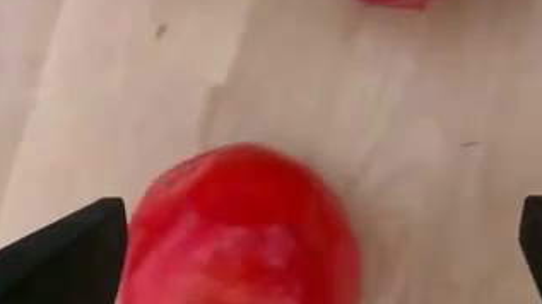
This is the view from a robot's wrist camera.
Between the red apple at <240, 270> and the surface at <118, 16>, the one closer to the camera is the red apple at <240, 270>.
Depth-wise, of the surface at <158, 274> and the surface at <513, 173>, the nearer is the surface at <158, 274>.
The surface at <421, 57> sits 211 mm from the camera.
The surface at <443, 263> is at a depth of 206 mm.
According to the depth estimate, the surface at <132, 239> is 176 mm from the camera.
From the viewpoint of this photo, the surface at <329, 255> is 169 mm away.
